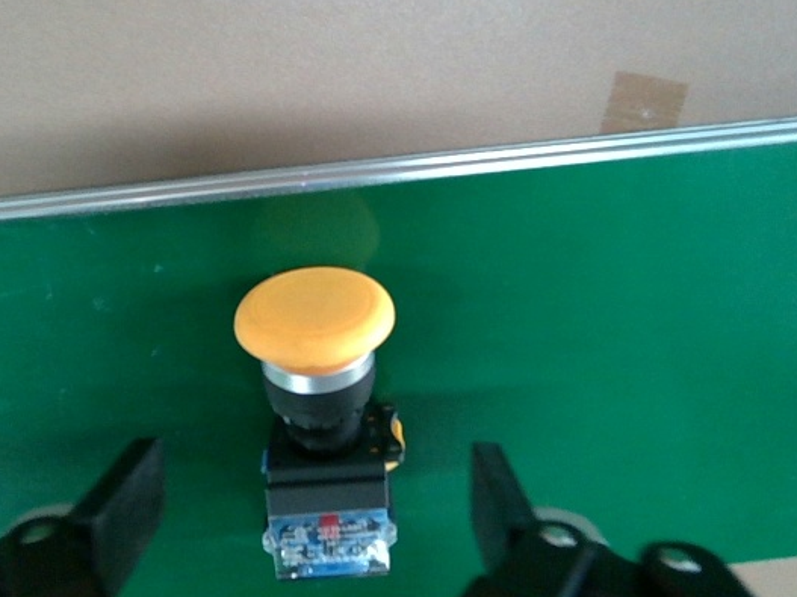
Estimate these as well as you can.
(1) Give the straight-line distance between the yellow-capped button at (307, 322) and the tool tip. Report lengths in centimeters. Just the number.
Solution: 4.6
